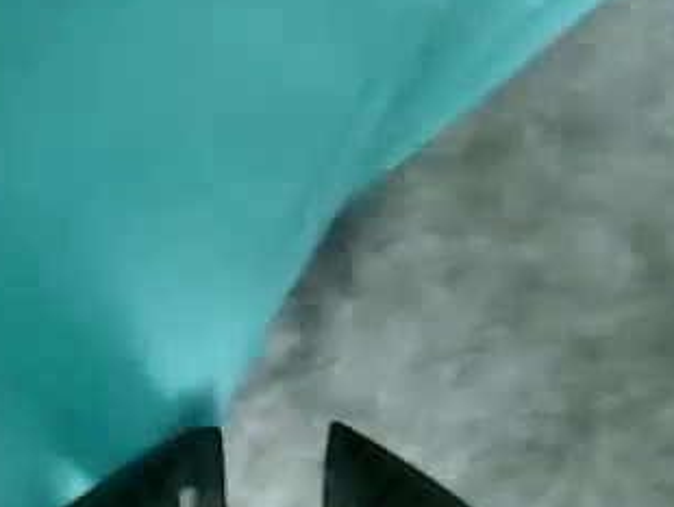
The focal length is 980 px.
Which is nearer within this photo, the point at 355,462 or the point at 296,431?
the point at 355,462

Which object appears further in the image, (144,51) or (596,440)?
(596,440)

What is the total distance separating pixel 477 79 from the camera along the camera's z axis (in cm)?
12.2

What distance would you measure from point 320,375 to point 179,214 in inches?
1.40

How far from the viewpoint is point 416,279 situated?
13.8 centimetres

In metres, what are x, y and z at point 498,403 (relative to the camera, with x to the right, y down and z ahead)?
(0.024, 0.022, 0.148)

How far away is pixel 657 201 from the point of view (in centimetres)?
13.7

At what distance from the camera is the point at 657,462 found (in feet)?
0.510

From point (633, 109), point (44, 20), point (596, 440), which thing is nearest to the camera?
point (44, 20)

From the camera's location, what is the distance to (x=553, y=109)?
13.0cm

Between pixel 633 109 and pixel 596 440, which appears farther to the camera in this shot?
pixel 596 440

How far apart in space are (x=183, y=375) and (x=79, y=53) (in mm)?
44

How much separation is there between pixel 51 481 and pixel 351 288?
0.049 m

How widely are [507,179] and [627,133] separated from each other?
0.016 m

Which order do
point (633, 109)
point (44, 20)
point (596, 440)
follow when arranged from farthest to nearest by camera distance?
point (596, 440)
point (633, 109)
point (44, 20)

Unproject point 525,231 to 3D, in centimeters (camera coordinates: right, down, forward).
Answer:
(2.6, -0.3, 13.7)

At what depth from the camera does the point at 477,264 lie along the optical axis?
0.138 metres

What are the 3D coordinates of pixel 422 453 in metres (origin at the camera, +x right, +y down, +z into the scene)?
(0.013, 0.031, 0.150)

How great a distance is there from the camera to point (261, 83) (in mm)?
116

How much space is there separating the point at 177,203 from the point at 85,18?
24mm

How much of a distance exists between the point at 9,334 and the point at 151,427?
23 mm

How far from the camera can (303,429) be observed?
5.75 inches

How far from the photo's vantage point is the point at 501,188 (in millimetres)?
134
